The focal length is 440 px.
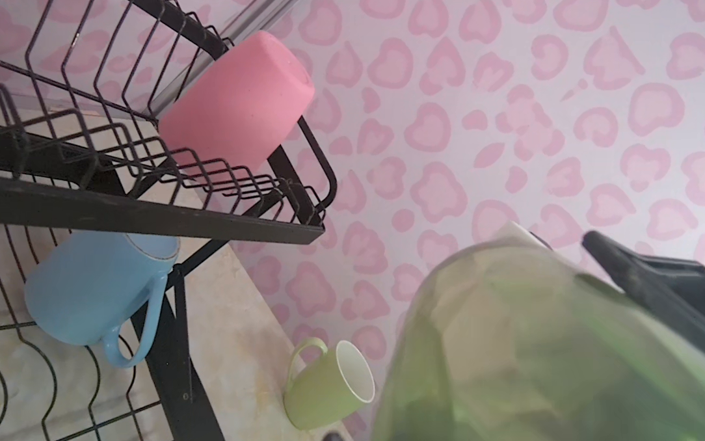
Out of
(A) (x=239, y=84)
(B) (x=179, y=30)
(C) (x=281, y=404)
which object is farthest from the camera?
(C) (x=281, y=404)

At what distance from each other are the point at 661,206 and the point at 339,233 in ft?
1.575

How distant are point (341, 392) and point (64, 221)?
444 mm

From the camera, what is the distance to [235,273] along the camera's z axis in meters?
0.674

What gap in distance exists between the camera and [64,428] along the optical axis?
344 mm

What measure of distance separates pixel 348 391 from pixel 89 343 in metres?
0.292

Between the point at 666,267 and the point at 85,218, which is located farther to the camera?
the point at 85,218

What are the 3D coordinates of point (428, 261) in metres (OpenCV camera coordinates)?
(0.122, 0.061, 0.694)

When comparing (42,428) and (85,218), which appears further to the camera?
(42,428)

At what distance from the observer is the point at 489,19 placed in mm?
626

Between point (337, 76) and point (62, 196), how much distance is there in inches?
22.69

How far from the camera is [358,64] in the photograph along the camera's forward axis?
681 mm

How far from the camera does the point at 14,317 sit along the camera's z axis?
0.359m

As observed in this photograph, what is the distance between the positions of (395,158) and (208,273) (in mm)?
319

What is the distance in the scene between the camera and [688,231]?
0.599 m

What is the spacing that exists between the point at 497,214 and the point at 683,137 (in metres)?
0.270

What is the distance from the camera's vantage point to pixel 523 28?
2.022 feet

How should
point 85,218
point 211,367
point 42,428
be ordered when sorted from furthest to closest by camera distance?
point 211,367
point 42,428
point 85,218

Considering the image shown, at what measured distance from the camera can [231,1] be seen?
0.643 metres

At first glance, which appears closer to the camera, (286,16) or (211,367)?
(211,367)

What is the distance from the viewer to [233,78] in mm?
308

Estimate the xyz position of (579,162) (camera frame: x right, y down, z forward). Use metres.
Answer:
(0.332, -0.080, 0.622)

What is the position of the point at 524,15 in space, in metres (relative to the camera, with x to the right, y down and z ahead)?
(0.250, -0.278, 0.613)
